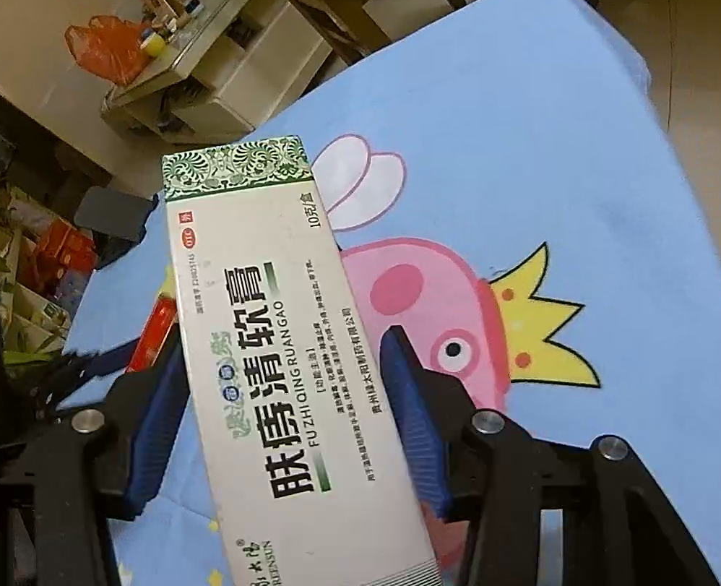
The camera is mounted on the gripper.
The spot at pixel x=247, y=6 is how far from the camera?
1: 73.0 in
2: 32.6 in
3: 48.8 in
3
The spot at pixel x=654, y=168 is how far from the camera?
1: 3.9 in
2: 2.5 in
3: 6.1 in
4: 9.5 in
3
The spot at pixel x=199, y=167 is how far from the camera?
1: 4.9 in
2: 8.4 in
1
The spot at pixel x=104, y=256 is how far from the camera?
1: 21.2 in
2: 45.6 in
1
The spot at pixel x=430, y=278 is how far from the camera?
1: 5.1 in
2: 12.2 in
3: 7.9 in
3
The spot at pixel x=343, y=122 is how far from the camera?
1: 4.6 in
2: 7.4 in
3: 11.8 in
3
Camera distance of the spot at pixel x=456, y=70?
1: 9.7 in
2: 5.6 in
1
